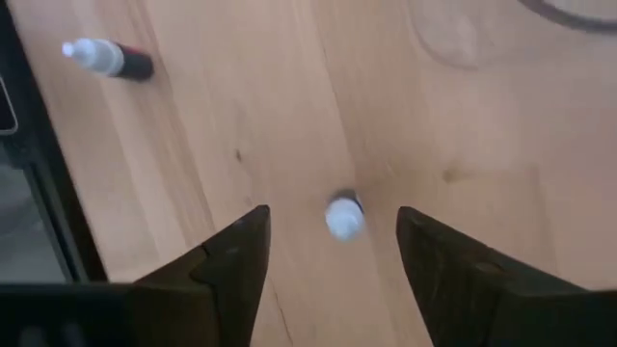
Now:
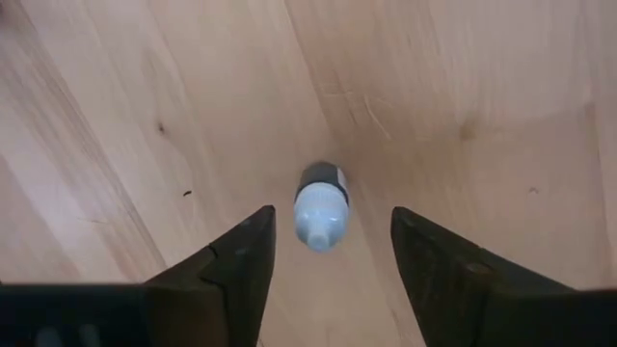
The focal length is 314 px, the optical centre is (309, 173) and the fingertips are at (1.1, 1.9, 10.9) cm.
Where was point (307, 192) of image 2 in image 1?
[334, 204]
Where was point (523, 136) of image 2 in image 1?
[489, 180]
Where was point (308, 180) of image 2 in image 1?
[335, 197]
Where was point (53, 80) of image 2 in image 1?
[174, 121]
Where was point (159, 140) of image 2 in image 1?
[236, 164]
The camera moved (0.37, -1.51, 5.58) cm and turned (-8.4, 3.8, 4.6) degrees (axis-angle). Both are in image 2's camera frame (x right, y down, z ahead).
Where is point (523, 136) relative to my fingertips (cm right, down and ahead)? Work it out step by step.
In image 1: (489, 180)
Lens distortion: small
With the camera's turn undone = (489, 180) rotated by (8.4, -3.8, -4.6) degrees = (462, 121)
Parallax in x = 462 - 523 = -61 px
Pixels from centre = 462 - 309 = 153 px
Depth = (focal length · move right - pixels from centre · move ahead) / parallax = (314 · 0.37 - 153 · 5.58) / (-61) = (116.18 - 853.74) / (-61) = -737.56 / (-61) = 12.1 cm
Right of the camera = (x - centre x) · depth / focal length = (523 - 309) · 12.1 / 314 = 8.2 cm
Down from the camera = (y - centre y) · depth / focal length = (136 - 173) · 12.1 / 314 = -1.4 cm
Offset = (right, down, depth) - fingertips = (8.2, -1.4, 12.1) - (1.1, 1.9, 10.9) = (7.1, -3.3, 1.2) cm
Between the fingers? no
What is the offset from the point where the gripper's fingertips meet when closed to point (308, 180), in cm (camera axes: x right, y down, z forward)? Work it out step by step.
In image 1: (335, 197)
Lens distortion: small
With the camera's turn undone = (335, 197) rotated by (8.4, -3.8, -4.6) degrees = (314, 150)
Parallax in y = 150 - 180 = -30 px
Pixels from centre = 150 - 173 = -23 px
Depth = (focal length · move down - pixels from centre · move ahead) / parallax = (314 · (-1.51) - (-23) · 5.58) / (-30) = (-474.14 - (-128.34)) / (-30) = -345.8 / (-30) = 11.5 cm
Right of the camera = (x - centre x) · depth / focal length = (308 - 309) · 11.5 / 314 = 0.0 cm
Down from the camera = (y - centre y) · depth / focal length = (180 - 173) · 11.5 / 314 = 0.3 cm
Offset = (right, down, depth) - fingertips = (0.0, 0.3, 11.5) - (1.1, 1.9, 10.9) = (-1.1, -1.6, 0.6) cm
Between the fingers? maybe
